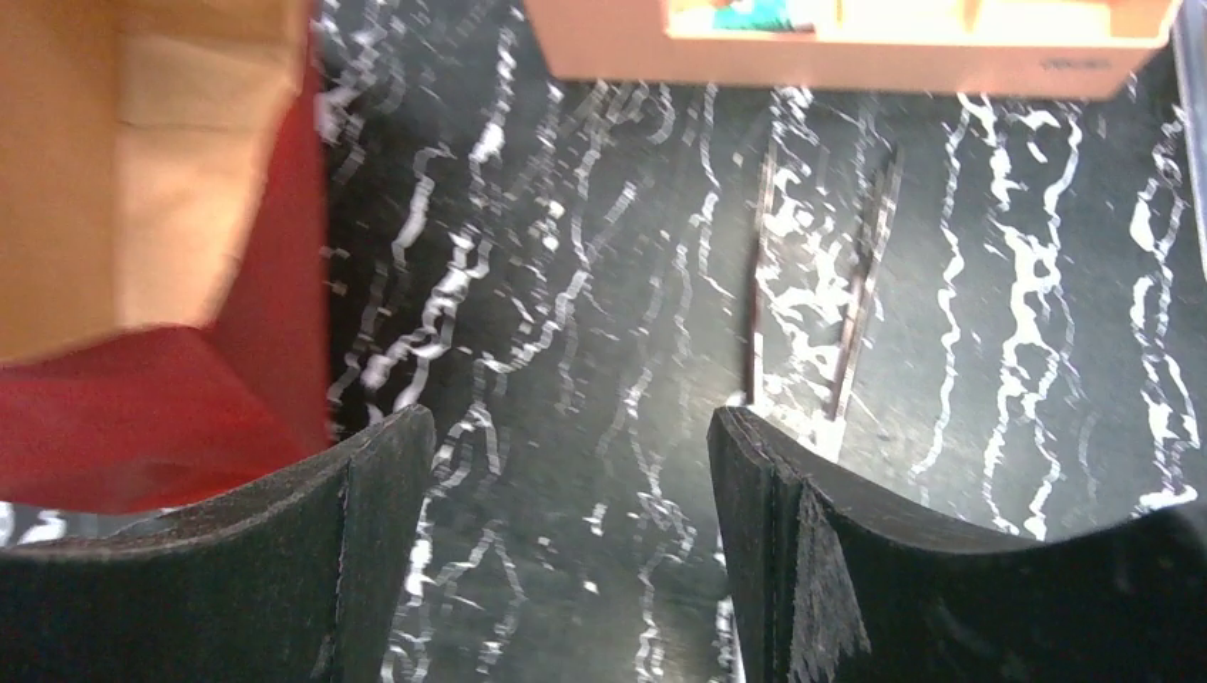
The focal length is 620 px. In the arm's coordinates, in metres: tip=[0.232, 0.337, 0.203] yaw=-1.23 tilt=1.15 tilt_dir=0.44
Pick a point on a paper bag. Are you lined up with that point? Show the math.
Paper bag: at (140, 93)
Going straight down, the gripper lands at: (657, 470)
Gap right in the picture ~ -0.326 m
Gap up in the picture ~ 0.247 m
Picture right, in the arm's axes = (cos(yaw), sin(yaw)) = (cos(-1.23), sin(-1.23)) = (0.334, -0.942)
Picture up, in the arm's axes = (-sin(yaw), cos(yaw)) = (0.942, 0.334)
Move = gap right * picture right + gap up * picture up = -0.326 * (0.334, -0.942) + 0.247 * (0.942, 0.334) = (0.124, 0.390) m
Target = tip + move = (0.232, 0.337) + (0.124, 0.390) = (0.356, 0.727) m
Distance to move = sqrt(0.124**2 + 0.390**2) = 0.409 m
Lined up (within 0.02 m)? 0.409 >= 0.02, so no
